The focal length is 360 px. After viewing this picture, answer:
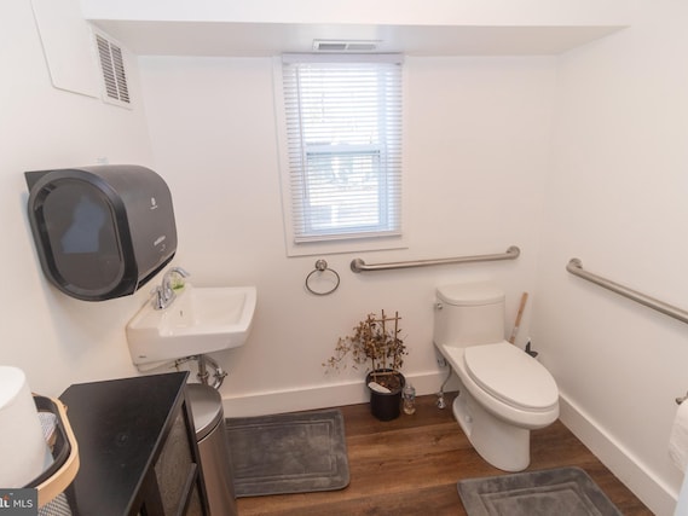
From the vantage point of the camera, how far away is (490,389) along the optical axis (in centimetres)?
162

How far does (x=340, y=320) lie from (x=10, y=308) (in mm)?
1473

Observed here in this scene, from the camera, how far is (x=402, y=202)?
76.0 inches

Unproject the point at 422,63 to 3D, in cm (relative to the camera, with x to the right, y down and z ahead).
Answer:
(39, -96, 178)

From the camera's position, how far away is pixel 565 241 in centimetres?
192

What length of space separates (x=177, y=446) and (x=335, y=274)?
1.19 metres

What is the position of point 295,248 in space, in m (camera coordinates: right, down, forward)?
(-0.26, -0.05, 1.91)

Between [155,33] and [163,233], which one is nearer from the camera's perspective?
[163,233]

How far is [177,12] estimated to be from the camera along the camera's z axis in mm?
1248

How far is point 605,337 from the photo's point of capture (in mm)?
1716

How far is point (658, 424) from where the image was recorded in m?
1.48

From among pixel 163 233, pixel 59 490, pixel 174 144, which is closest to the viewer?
pixel 59 490

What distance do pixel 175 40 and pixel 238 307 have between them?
1179mm

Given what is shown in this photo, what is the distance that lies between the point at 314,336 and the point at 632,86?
1.87m

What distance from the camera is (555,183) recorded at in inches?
77.0

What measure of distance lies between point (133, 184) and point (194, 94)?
0.87m

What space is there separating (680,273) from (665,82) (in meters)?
0.72

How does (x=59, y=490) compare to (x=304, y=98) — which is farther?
(x=304, y=98)

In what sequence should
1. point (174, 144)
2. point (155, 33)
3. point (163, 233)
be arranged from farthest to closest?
point (174, 144) → point (155, 33) → point (163, 233)

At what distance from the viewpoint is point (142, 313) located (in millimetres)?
1460

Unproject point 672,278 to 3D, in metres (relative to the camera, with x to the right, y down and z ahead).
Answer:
(1.26, 0.08, 1.39)

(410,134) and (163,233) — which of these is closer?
(163,233)

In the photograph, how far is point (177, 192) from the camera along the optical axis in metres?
1.76
